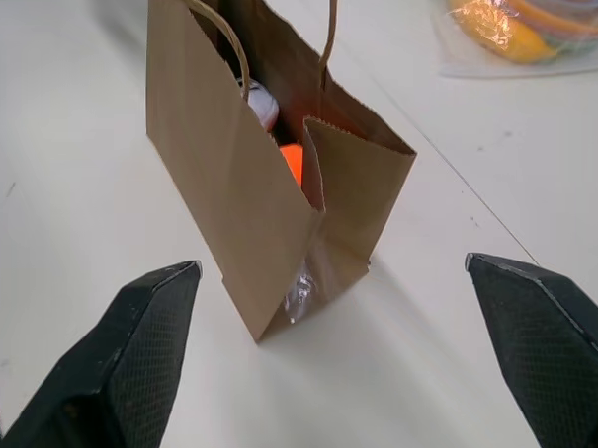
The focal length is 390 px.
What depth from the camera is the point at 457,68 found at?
0.44m

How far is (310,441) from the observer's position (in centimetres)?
23.0

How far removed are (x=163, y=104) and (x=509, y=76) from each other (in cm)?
39.0

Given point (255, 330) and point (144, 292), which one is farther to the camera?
point (255, 330)

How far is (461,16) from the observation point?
1.557ft

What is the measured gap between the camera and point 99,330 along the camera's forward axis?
65 mm

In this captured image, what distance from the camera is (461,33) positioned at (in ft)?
1.55

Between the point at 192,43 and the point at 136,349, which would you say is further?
the point at 192,43

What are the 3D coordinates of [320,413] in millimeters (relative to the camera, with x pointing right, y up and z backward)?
(13, -118, -238)

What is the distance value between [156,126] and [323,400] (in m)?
0.23

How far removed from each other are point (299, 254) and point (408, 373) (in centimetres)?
14.1

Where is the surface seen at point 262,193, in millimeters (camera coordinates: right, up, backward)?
(-17, 14, -184)

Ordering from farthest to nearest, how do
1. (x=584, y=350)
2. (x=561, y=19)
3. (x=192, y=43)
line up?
1. (x=561, y=19)
2. (x=192, y=43)
3. (x=584, y=350)

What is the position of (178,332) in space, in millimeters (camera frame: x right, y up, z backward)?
(-27, -24, -85)

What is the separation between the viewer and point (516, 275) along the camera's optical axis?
3.14 inches

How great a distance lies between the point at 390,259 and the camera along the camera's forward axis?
0.30 meters

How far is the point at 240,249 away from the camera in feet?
0.75

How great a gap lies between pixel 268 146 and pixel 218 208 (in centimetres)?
8.2

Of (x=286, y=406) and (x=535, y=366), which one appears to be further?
(x=286, y=406)

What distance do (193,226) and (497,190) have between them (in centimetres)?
27.5

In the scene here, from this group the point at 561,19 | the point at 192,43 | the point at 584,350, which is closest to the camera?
the point at 584,350

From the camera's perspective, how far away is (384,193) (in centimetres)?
19.5

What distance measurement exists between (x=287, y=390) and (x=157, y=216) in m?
0.15
